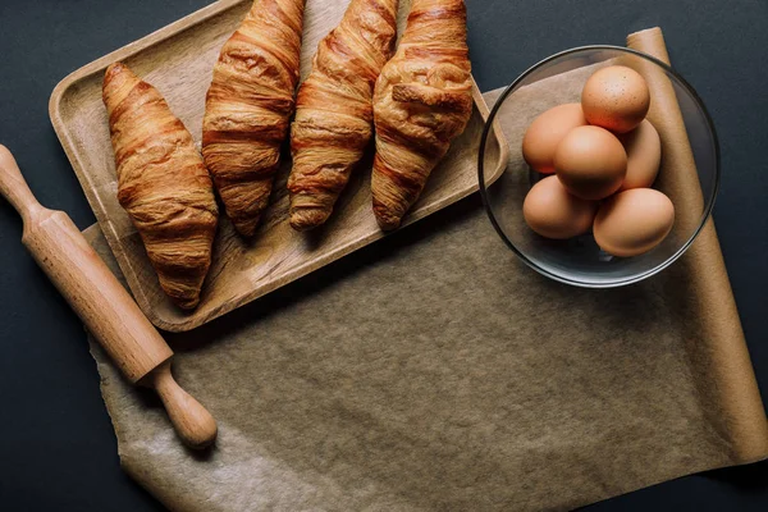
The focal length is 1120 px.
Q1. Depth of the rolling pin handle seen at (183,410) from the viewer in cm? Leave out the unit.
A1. 82.8

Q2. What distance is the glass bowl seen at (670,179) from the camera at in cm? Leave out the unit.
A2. 80.8

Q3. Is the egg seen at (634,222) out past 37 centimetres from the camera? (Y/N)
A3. Y.

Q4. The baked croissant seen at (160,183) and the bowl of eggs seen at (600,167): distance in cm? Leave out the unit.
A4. 30.8

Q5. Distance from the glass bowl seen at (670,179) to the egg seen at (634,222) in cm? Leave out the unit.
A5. 7.5

